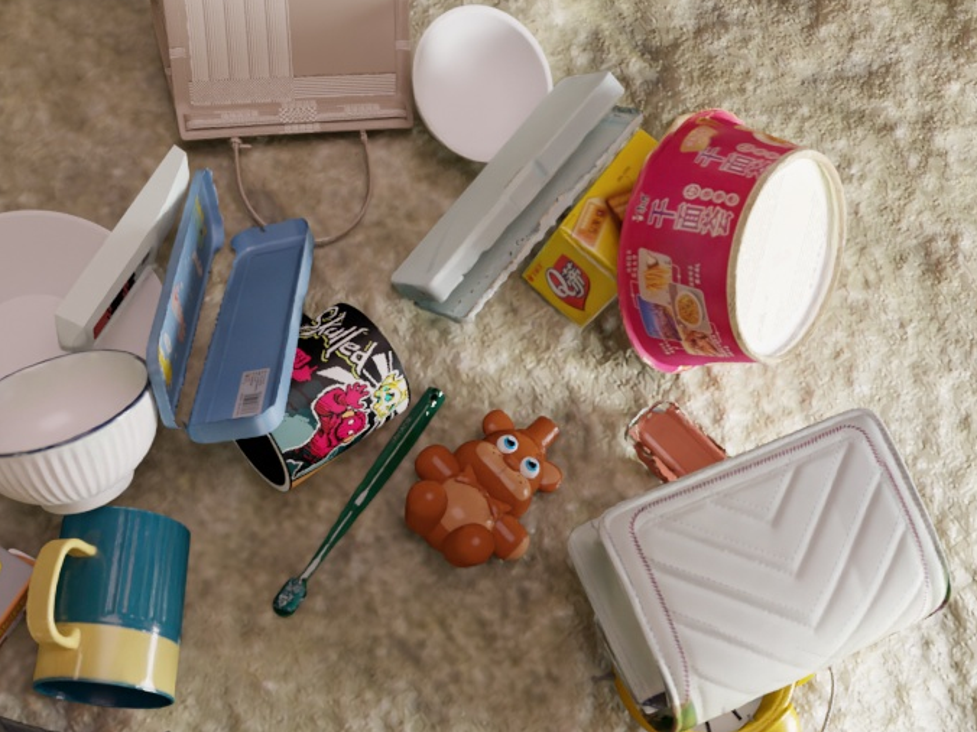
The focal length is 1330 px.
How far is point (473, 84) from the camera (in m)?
0.928
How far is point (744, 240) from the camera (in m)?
0.836
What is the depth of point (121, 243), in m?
0.817
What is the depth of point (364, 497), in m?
0.861
